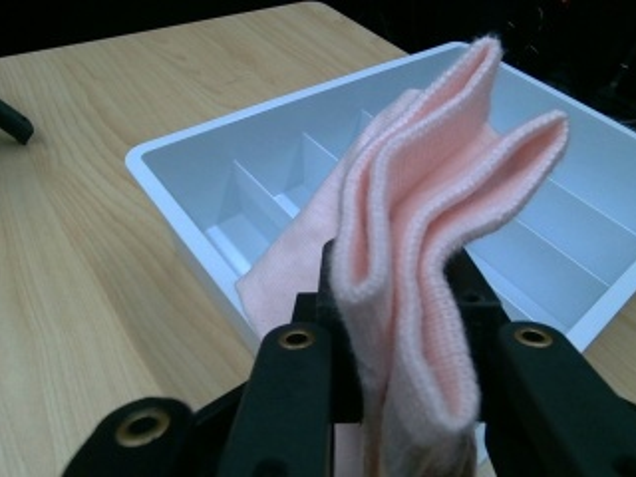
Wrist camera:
How far from the camera would you say the white divided tray located at (163,195) is, in mm?
=> Its depth is about 230 mm.
Determine whether the spot at (74,106) is positioned farther from the camera than the spot at (301,324). (yes/no)
=> yes
Is the camera closer to the spot at (156,191) than to the spot at (249,195)? (yes/no)
=> yes
Need depth of the spot at (56,128) from the camera. Measure in mm.
=> Roughly 406 mm from the viewpoint.
how far away is the spot at (295,181) from the camera in this shot
Measure in mm.
=> I'd estimate 351 mm.
